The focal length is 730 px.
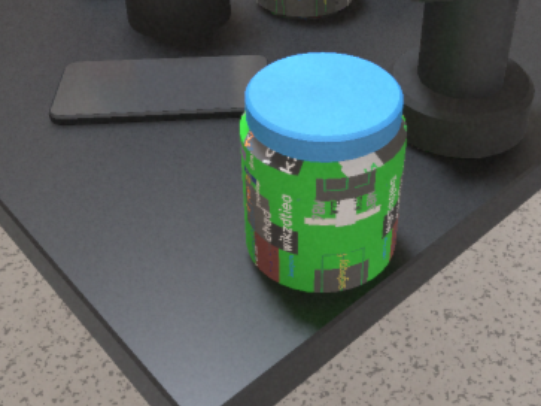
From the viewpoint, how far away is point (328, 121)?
0.324m

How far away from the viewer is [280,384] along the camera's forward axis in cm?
36.3

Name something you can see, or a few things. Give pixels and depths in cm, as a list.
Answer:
- phone [154,90]: 51.4 cm

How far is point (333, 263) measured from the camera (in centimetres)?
36.2

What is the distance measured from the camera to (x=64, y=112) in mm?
495

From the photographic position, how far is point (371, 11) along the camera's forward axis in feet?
2.018
